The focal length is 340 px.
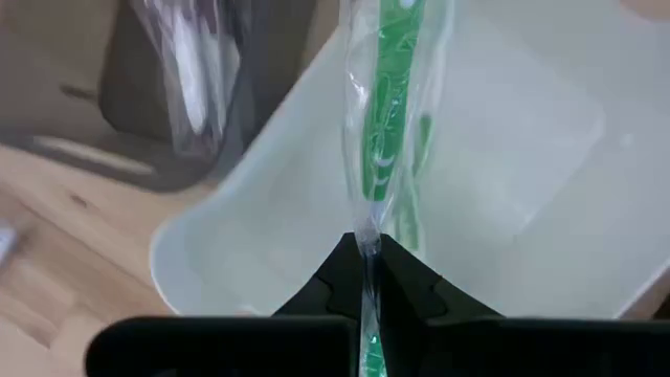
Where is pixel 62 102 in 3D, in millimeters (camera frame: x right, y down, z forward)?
(-180, -58, 223)

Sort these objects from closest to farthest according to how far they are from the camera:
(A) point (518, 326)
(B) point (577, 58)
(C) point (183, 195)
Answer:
(A) point (518, 326) < (B) point (577, 58) < (C) point (183, 195)

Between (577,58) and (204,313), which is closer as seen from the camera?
(577,58)

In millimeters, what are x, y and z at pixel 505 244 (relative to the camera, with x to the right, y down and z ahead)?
(93, 30, 186)

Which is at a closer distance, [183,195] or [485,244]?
[485,244]

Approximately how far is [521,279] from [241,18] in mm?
219

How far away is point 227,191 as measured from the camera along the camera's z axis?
8.21 inches

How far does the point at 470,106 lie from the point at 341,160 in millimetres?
77

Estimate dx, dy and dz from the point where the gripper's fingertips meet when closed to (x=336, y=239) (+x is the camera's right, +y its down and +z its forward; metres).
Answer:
(-0.010, 0.011, 0.091)

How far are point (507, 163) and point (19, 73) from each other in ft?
1.030

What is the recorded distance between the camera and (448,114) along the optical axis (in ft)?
0.615

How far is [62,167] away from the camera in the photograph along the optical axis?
22.5 centimetres

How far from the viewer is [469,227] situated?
18.8 centimetres

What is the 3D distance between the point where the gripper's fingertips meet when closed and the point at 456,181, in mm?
100

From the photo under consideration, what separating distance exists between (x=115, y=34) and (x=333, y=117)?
15.1 centimetres

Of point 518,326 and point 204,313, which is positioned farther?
point 204,313

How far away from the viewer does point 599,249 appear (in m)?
0.180

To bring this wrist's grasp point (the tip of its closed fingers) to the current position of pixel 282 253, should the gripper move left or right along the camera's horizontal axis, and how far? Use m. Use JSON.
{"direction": "left", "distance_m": 0.042}

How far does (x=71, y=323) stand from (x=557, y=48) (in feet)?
1.124

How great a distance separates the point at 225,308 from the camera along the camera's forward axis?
0.212 meters

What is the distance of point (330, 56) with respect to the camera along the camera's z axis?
196 millimetres

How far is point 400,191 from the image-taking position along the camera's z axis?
0.631ft

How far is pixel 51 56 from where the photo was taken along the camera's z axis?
0.729ft

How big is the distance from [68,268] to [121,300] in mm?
44

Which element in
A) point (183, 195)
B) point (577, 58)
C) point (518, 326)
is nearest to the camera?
point (518, 326)

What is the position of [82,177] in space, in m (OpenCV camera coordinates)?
(-0.167, -0.008, 0.223)

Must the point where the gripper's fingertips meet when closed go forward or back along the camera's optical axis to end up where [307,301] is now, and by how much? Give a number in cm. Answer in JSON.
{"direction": "back", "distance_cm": 4.5}
